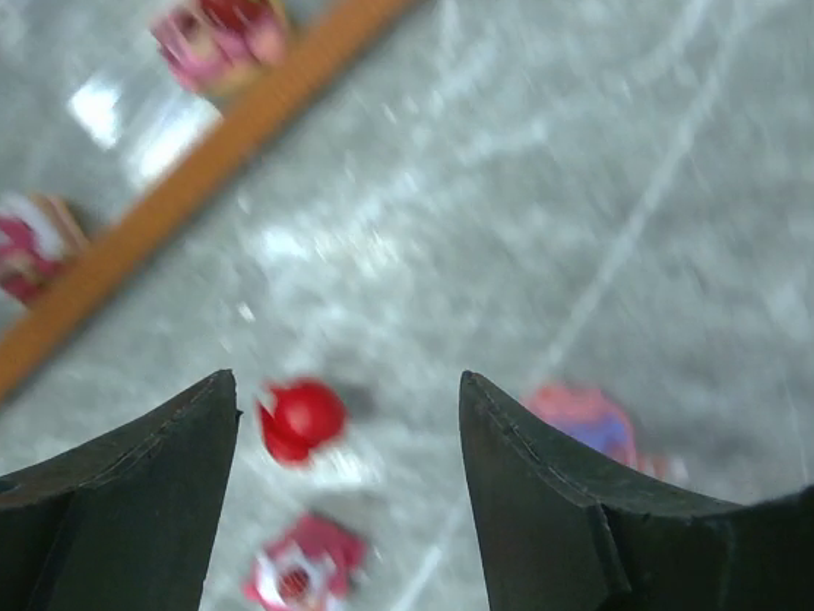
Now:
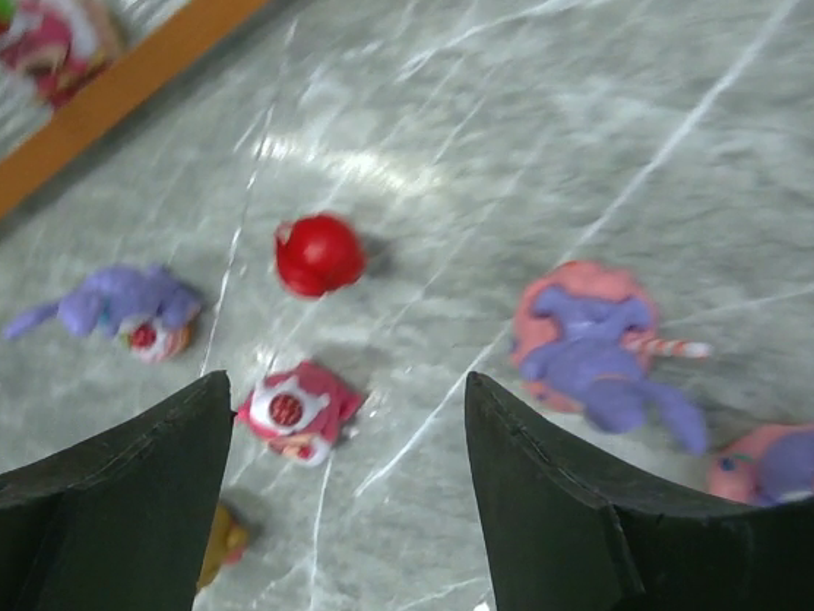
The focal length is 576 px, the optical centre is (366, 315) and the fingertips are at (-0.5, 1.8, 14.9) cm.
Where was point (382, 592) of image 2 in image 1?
out of view
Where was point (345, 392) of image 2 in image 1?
[347, 539]
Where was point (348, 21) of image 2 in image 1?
[296, 186]
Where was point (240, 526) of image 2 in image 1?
out of view
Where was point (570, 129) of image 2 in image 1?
[518, 260]
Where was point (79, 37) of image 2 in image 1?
[44, 238]
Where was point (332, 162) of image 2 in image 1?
[300, 317]
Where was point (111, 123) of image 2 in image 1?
[83, 309]
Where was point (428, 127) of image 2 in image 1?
[386, 274]
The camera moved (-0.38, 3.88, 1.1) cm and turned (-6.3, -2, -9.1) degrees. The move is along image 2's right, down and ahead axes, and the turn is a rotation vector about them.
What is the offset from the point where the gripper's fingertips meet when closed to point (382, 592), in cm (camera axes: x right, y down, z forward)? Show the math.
In image 1: out of view, so can't triangulate
Estimated depth ~ 28.7 cm
Right of the camera = (x - centre x) * depth / focal length = (382 - 366) * 28.7 / 576 = 0.8 cm
Down from the camera = (y - centre y) * depth / focal length = (592 - 315) * 28.7 / 576 = 13.8 cm
Offset = (right, down, depth) - fingertips = (0.8, 13.8, 28.7) - (-0.5, 1.8, 14.9) = (1.3, 12.0, 13.8) cm
Between the fingers? no
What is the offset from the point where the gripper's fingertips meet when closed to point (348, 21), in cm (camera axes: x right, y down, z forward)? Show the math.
In image 1: (296, 186)
Lens distortion: small
Without the rotation = (296, 186) rotated by (6.3, 2, 9.1) degrees = (341, 110)
Parallax in y = 110 - 21 = 89 px
Pixels from centre = 110 - 315 = -205 px
Depth = (focal length * move down - pixels from centre * move ahead) / parallax = (576 * 3.88 - (-205) * 1.1) / 89 = (2234.88 - (-225.5)) / 89 = 2460.38 / 89 = 27.6 cm
Right of the camera = (x - centre x) * depth / focal length = (348 - 366) * 27.6 / 576 = -0.9 cm
Down from the camera = (y - centre y) * depth / focal length = (21 - 315) * 27.6 / 576 = -14.1 cm
Offset = (right, down, depth) - fingertips = (-0.9, -14.1, 27.6) - (-0.5, 1.8, 14.9) = (-0.4, -15.9, 12.7) cm
Between the fingers? no
